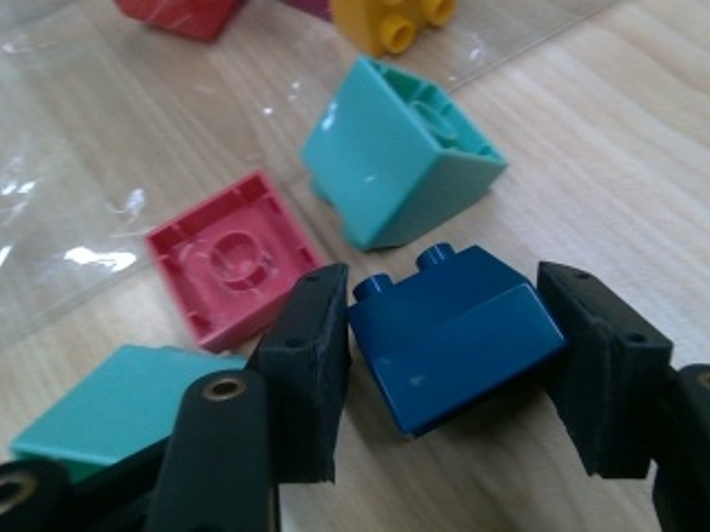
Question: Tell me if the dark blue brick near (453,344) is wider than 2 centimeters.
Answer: yes

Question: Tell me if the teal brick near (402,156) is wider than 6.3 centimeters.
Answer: no

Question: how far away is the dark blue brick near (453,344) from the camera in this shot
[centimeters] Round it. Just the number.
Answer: 8

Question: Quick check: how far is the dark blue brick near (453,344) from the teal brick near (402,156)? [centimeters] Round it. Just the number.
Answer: 4

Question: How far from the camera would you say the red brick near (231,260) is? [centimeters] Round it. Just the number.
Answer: 11

